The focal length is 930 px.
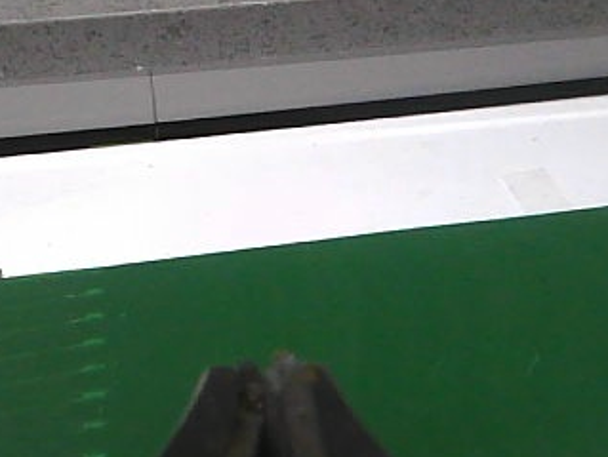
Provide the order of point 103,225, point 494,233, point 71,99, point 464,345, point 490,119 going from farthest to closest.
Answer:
point 490,119 > point 71,99 > point 103,225 > point 494,233 > point 464,345

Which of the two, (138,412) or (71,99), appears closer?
(138,412)

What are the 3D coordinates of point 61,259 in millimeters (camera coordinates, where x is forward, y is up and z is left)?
(533, -18, 139)

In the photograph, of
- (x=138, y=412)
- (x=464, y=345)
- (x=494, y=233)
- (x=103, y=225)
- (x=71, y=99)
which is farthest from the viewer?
(x=71, y=99)

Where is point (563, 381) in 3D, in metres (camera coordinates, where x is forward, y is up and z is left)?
(0.375, -0.060, -0.102)

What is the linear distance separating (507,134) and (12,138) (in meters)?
0.330

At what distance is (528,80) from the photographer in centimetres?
64.9

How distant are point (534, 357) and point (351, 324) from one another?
0.075 metres

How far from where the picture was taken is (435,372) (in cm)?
37.9

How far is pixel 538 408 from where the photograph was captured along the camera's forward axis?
364 millimetres

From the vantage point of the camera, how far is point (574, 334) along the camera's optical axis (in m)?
0.396

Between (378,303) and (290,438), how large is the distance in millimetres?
318

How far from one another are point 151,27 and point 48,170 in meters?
0.116

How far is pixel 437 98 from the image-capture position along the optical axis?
2.122ft

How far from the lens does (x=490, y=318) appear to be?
0.402m

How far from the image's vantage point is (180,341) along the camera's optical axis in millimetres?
394

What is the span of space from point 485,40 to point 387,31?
66 millimetres

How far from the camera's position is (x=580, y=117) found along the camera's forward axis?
64.8cm

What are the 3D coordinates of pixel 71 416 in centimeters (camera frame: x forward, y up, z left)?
(36.4, -7.3, 9.1)

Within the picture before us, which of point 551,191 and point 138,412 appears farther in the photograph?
point 551,191

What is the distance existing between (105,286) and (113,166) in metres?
0.198

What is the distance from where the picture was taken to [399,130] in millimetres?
635
